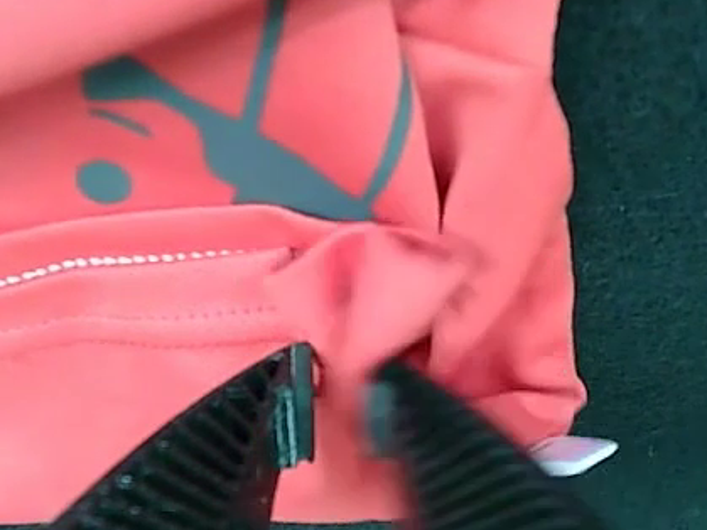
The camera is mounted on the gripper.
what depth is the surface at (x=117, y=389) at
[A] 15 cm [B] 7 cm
A
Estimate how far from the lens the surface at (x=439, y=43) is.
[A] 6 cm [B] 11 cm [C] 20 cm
B
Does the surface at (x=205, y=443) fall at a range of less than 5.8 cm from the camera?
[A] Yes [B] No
B
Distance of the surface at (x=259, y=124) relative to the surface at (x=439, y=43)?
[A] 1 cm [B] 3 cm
B
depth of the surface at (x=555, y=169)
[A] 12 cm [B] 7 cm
A
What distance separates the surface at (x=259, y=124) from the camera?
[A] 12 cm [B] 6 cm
A
